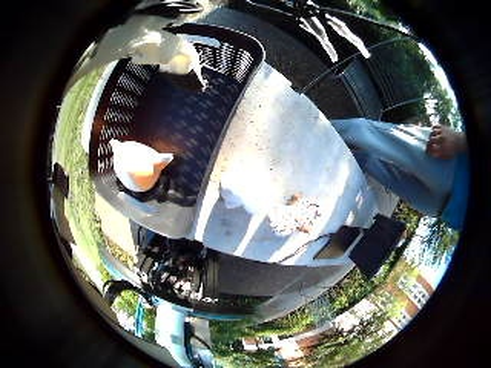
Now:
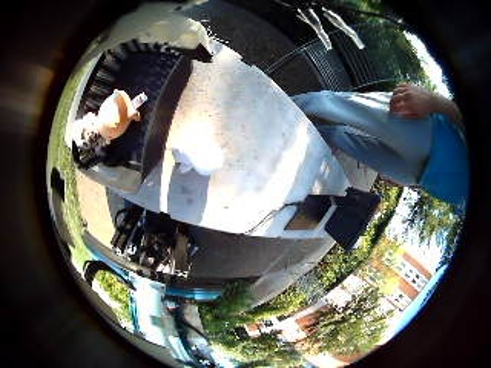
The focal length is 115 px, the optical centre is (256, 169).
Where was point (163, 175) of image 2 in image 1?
[203, 207]
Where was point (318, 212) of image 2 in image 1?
[346, 241]
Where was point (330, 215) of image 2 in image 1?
[356, 243]
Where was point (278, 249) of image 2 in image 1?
[296, 272]
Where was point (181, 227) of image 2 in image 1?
[212, 253]
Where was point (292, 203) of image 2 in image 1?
[326, 234]
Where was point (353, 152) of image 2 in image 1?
[385, 180]
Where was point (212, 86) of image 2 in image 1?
[262, 116]
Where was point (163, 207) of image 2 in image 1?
[198, 236]
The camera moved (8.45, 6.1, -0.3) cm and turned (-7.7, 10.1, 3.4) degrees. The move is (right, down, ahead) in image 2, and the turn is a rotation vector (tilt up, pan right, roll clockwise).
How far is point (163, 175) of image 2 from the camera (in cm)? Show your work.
Match in image 1: (203, 207)
Lens distortion: too large to triangulate
Depth ≈ 29.0 cm
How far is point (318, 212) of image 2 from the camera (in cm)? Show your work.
Match in image 1: (346, 241)
Lens distortion: too large to triangulate
Depth ≈ 67.7 cm
